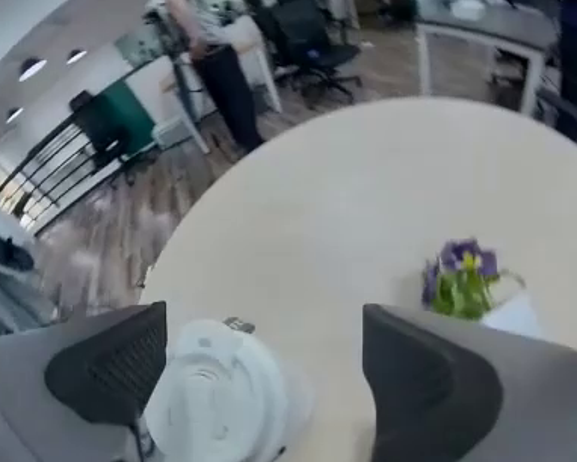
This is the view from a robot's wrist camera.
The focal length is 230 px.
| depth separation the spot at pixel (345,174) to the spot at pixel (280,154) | 9cm |
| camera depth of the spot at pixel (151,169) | 229cm |
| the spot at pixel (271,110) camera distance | 228cm |
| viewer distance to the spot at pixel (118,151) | 205cm |
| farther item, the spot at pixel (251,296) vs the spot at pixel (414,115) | the spot at pixel (414,115) |
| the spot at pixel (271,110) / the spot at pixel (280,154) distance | 208cm |
